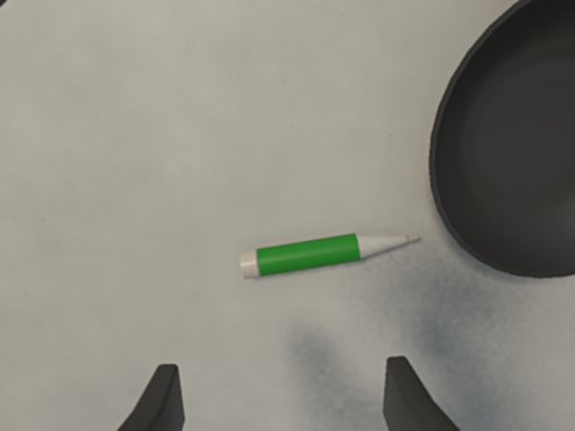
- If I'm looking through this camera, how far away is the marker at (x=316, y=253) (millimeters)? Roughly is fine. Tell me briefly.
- 223 mm.
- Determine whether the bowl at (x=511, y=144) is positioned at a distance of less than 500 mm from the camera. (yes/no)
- yes
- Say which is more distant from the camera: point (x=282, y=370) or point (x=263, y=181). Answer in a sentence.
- Point (x=282, y=370) lies farther out.
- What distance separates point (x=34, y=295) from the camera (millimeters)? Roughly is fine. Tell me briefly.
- Estimated at 243 mm.
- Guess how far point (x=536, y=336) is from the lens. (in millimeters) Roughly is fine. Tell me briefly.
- Roughly 270 mm from the viewpoint.
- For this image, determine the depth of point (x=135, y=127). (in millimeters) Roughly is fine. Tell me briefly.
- 211 mm from the camera.
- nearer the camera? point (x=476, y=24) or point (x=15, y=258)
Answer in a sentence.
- Point (x=476, y=24) sits closer.
